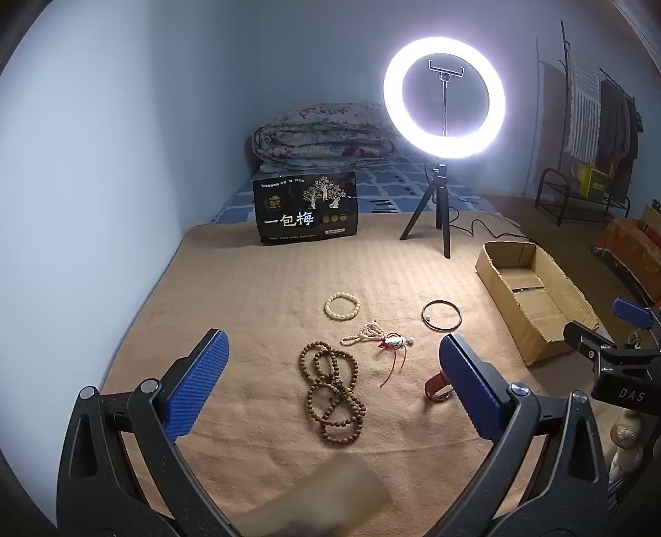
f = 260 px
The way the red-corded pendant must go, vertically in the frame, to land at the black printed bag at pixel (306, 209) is up.
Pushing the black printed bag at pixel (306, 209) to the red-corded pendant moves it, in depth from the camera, closer
